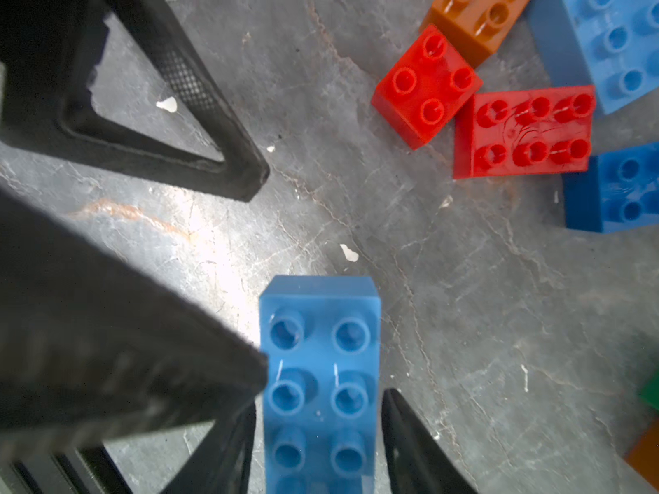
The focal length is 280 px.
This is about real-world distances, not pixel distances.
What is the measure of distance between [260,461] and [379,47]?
222 mm

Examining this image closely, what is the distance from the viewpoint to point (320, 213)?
0.472 feet

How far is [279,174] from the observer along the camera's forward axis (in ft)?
0.463

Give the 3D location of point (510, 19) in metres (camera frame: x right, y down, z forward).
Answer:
(0.071, -0.084, 0.112)

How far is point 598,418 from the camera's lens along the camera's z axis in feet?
0.526

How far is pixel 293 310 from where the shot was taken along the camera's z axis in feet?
0.232

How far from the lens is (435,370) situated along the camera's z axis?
157 mm

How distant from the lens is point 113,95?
0.136m

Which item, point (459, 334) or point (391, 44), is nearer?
point (391, 44)

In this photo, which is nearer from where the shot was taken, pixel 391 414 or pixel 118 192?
pixel 391 414

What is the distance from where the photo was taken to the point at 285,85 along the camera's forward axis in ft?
0.442

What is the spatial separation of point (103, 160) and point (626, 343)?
0.820 ft

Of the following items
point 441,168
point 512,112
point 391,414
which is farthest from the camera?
point 441,168

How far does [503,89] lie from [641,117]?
6.5 cm

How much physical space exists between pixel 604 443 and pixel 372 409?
17.8 centimetres

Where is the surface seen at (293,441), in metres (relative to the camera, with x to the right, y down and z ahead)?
(-0.010, 0.048, 0.073)

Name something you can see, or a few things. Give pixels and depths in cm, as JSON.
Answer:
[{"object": "blue brick", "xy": [320, 376], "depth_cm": 7.4}]

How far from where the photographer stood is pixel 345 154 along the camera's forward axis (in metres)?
0.140
